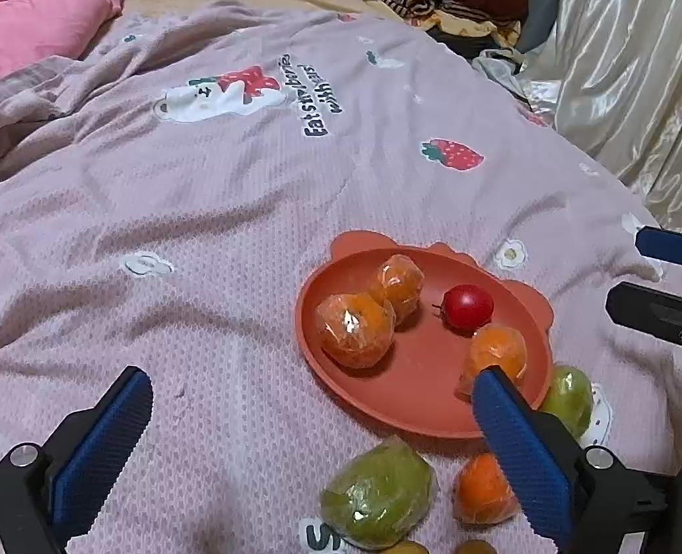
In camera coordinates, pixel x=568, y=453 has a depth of 7.1cm.
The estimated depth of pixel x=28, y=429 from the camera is 14.9cm.
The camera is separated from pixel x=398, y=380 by 22.9cm.
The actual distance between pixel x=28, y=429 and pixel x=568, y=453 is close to 22.2cm.
